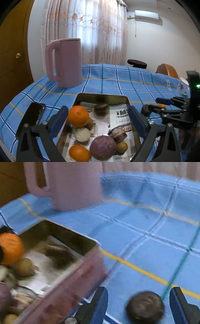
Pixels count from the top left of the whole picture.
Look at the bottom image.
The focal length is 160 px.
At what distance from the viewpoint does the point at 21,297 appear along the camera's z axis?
15.7 cm

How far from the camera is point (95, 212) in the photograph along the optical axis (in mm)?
358

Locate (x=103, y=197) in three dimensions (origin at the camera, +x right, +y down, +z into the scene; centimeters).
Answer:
(0.7, -12.3, 42.4)

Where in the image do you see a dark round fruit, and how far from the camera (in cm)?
[145, 311], 13.6 cm

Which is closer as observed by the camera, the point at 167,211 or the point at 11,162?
the point at 167,211

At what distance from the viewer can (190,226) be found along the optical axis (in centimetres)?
26.0

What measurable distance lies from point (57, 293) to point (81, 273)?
1.36 inches

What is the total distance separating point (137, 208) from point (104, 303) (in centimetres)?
27.8

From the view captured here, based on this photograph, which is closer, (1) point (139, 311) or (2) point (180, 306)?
(2) point (180, 306)

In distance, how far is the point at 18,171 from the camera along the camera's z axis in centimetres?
88.5

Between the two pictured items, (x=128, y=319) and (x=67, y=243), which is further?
(x=67, y=243)

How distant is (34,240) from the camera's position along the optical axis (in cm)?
27.7

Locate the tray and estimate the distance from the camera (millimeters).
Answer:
(73,278), 163 millimeters

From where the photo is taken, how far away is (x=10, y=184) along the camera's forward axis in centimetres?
89.6

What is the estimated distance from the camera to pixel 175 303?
0.09 metres

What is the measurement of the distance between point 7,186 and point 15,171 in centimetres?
10.6

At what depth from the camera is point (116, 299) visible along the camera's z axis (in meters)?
0.18

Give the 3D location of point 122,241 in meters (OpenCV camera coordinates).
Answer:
(0.036, -0.002, 0.256)

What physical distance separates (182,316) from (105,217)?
0.27 metres
